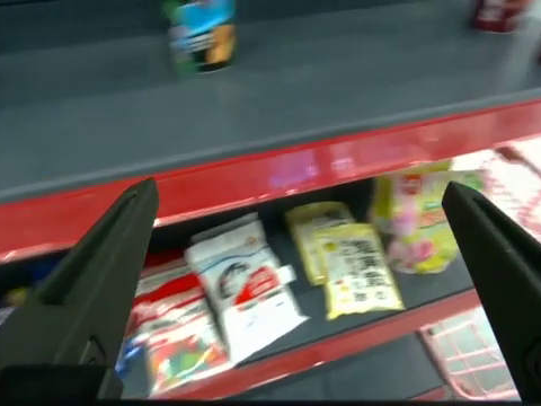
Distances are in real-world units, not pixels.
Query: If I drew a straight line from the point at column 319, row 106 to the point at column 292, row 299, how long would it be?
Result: My estimate is 410 mm.
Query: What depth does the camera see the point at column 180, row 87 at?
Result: That's 384 mm.
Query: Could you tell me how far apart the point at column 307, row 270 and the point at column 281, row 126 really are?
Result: Around 429 mm.
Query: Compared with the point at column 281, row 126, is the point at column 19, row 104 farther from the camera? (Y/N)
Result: Y
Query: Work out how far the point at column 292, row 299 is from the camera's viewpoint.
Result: It's 658 mm away.
